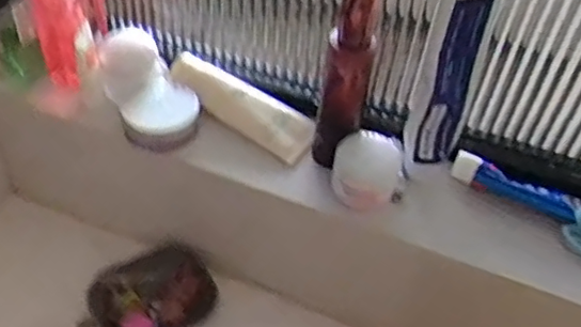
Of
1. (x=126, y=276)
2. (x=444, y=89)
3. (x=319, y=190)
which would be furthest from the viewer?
(x=126, y=276)

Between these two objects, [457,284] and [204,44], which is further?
[204,44]

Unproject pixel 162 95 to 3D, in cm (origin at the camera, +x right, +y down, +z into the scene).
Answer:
(-12.5, -6.6, 61.5)

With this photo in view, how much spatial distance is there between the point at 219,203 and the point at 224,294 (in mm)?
97

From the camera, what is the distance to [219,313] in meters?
0.629

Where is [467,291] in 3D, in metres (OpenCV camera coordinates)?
(0.154, 0.112, 0.565)

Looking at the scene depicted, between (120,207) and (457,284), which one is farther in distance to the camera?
(120,207)

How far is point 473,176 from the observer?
0.581m

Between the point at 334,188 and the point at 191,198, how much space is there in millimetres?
147

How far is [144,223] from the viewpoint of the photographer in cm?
67.6

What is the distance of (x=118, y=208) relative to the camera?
680 mm

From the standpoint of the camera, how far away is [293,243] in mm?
614

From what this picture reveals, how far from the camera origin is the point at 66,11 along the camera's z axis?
604 millimetres

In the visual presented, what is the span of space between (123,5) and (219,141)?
0.190 meters

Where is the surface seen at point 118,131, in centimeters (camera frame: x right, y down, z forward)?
(-16.6, -3.0, 60.4)

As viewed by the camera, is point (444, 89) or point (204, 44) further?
point (204, 44)

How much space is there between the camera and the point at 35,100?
64.8cm

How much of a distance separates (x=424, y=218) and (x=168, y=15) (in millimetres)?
331

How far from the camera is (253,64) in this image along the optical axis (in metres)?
0.657

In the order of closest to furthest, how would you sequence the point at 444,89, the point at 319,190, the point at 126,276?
the point at 444,89 < the point at 319,190 < the point at 126,276

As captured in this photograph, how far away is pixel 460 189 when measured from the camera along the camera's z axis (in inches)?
22.80

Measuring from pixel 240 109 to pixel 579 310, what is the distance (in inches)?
13.42
